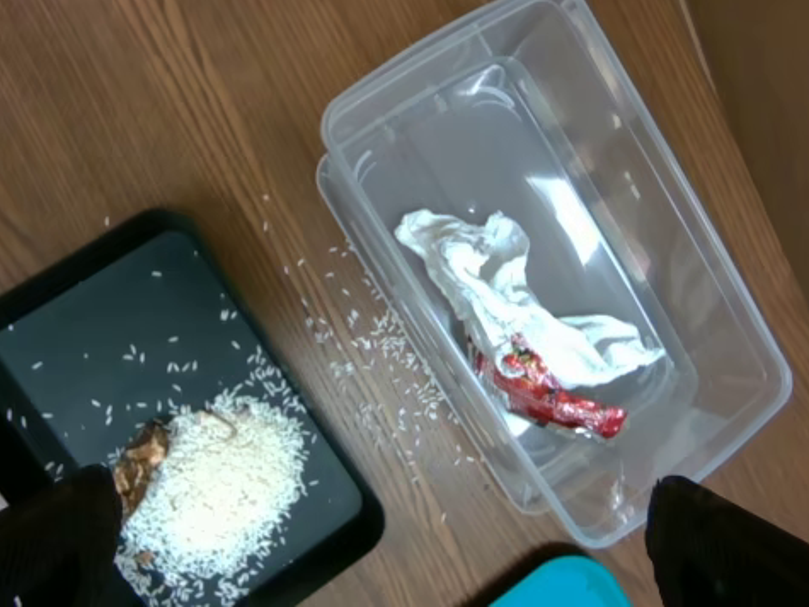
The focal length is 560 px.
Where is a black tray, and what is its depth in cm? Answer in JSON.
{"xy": [62, 360], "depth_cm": 37.5}
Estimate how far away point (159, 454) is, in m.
0.376
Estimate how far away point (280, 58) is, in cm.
40.6
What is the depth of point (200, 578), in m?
0.391
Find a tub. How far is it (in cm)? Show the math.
Position in the image: (692, 266)
Opposite edges: (415, 351), (691, 191)
Apparent size = √((691 − 415)² + (351 − 191)²) = 319 px
Actual size ≈ 21.6 cm
Distance from the camera = focal length × actual size / apparent size = 560 × 21.6 / 319 = 37.9 cm
